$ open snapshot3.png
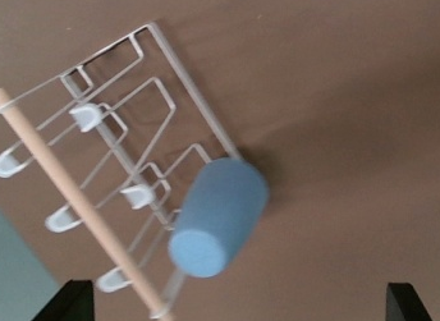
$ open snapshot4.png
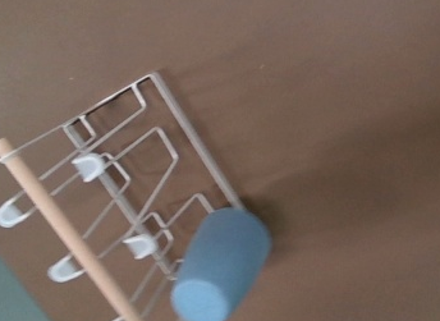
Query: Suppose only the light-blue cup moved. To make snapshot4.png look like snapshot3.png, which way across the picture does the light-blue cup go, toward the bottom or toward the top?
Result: Toward the top.
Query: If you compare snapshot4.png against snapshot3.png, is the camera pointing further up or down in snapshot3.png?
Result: Down.
